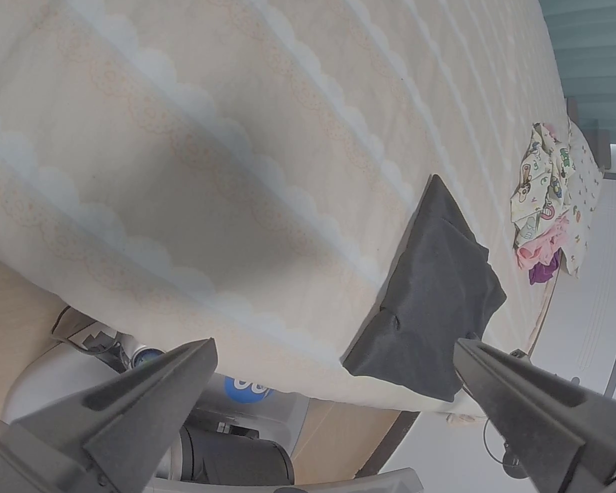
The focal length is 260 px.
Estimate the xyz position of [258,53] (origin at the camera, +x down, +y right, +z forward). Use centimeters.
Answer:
(-11.2, -3.1, 12.7)

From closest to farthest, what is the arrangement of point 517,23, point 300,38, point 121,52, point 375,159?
point 121,52 < point 300,38 < point 375,159 < point 517,23

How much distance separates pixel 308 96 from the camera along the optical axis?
15.1 cm

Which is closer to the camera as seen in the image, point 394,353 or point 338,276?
point 338,276

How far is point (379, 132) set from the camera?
0.189 m

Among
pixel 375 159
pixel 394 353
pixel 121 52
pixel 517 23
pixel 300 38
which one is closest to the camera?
pixel 121 52

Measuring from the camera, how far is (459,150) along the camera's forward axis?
261 mm

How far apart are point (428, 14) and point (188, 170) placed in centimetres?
28.3

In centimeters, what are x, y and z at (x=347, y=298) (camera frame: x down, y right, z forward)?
(4.2, 3.1, 20.7)

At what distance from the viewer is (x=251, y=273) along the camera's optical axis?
0.519ft

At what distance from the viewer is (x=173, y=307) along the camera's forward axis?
0.453ft

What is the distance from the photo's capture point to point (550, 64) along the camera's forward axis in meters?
0.566

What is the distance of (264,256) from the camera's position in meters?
0.160

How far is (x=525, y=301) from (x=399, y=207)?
2.528ft

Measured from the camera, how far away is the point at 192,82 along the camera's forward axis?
0.375 ft

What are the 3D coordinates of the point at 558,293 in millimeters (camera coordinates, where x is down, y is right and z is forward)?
(257, 1184, 911)

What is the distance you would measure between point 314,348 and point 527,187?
505 mm

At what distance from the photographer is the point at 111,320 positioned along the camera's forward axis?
122 mm

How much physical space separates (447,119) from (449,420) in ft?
4.228

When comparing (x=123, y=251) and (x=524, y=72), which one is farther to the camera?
(x=524, y=72)

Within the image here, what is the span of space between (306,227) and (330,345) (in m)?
0.102

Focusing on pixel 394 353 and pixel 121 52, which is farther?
pixel 394 353

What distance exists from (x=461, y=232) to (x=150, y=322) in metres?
0.287
